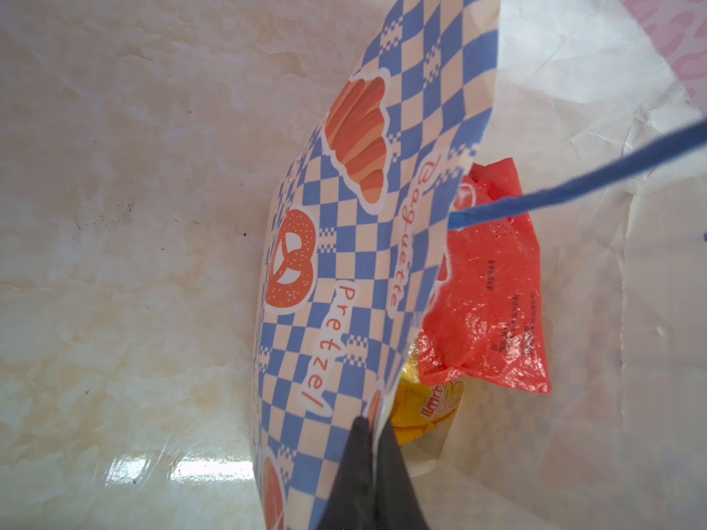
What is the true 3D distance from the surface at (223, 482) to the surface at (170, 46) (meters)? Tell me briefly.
The distance from the surface at (223, 482) to the surface at (170, 46) is 0.395 m.

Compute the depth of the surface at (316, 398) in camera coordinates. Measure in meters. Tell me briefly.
In this image, the depth of the surface at (316, 398) is roughly 0.112 m.

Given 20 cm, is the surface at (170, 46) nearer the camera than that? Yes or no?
no

